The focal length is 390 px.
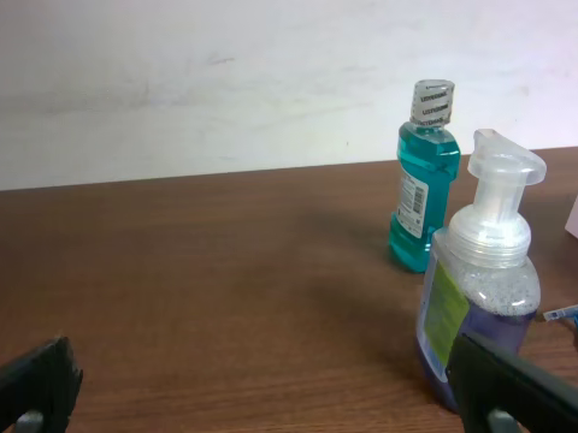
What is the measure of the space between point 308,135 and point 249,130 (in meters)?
0.093

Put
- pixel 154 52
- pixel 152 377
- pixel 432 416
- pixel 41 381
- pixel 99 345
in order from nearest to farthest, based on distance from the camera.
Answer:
pixel 41 381 → pixel 432 416 → pixel 152 377 → pixel 99 345 → pixel 154 52

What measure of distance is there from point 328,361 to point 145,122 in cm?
45.2

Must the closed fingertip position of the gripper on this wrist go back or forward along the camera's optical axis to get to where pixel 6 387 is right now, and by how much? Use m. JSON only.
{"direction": "back", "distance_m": 0.028}

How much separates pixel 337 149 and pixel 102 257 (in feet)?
1.260

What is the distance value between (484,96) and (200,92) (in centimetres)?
43.0

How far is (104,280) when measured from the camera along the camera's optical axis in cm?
39.8

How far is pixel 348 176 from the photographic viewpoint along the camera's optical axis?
600 millimetres

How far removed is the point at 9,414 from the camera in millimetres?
68

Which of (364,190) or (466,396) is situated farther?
(364,190)

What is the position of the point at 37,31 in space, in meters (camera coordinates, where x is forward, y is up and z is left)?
(0.506, 0.251, 0.340)

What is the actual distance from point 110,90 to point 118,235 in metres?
0.226

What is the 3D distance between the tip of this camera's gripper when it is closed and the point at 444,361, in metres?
0.208

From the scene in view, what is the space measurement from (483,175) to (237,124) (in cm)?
43.4

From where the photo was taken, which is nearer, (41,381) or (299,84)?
(41,381)

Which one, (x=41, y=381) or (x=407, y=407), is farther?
(x=407, y=407)

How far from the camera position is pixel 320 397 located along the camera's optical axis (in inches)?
10.89

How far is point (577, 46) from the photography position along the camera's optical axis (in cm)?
58.6

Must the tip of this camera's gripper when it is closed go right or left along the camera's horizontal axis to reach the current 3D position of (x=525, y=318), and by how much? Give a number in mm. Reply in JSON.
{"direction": "right", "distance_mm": 138}

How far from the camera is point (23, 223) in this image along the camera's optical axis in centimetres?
51.0

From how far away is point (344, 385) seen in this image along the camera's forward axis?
0.931 feet

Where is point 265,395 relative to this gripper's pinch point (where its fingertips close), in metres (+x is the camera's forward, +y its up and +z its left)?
(0.184, -0.094, 0.011)

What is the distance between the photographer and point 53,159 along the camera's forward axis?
0.595 metres

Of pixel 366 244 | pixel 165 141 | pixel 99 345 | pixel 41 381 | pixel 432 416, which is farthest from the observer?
pixel 165 141

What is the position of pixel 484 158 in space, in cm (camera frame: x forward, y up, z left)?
(22.3, 3.3, -10.9)

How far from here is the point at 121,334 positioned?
332 mm

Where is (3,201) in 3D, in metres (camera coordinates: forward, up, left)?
(0.573, 0.023, 0.441)
